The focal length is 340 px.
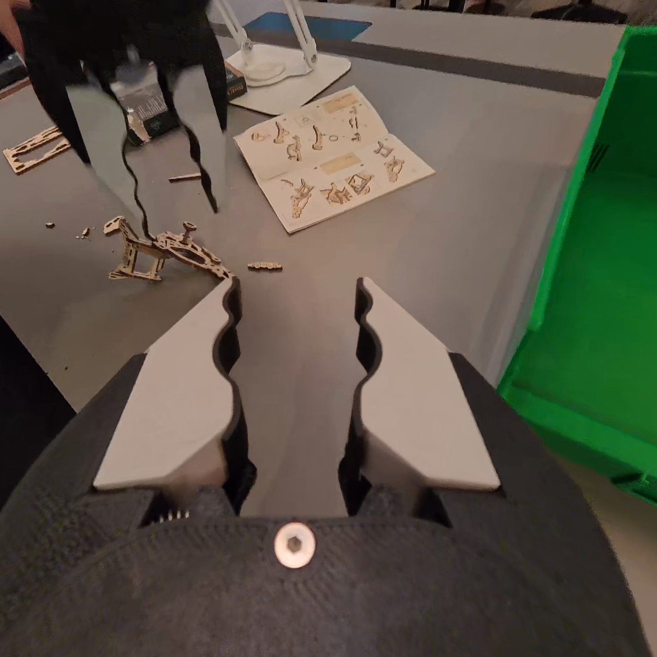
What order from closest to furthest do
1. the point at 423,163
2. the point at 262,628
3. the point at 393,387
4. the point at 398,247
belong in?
the point at 262,628
the point at 393,387
the point at 398,247
the point at 423,163

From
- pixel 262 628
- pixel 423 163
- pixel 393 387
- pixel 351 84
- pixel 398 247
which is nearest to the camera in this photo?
pixel 262 628

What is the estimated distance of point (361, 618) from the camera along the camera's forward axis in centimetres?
4.5

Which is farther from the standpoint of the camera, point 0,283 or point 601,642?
point 0,283

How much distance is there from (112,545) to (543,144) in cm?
44.7

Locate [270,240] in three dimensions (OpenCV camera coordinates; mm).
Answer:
(-57, -86, 318)

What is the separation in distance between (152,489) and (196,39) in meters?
0.231

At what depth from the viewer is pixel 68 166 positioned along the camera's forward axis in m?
0.422

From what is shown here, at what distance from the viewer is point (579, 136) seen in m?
0.351

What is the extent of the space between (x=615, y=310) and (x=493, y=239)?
0.096 metres

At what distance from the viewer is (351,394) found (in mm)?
237

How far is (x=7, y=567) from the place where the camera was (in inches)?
1.88

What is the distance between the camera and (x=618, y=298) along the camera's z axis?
0.256 m

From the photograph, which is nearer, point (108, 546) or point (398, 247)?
point (108, 546)

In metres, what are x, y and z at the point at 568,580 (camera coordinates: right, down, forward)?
(0.035, 0.037, 0.055)

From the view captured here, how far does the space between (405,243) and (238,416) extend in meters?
0.262

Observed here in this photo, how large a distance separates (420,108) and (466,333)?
1.017ft

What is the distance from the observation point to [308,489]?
0.209 m

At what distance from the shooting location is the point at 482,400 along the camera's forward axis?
82mm

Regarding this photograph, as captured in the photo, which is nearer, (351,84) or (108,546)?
(108,546)

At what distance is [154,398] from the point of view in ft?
0.245

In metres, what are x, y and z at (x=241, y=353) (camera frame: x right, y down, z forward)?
(-0.068, 0.018, 0.258)

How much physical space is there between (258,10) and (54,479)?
36.06 inches
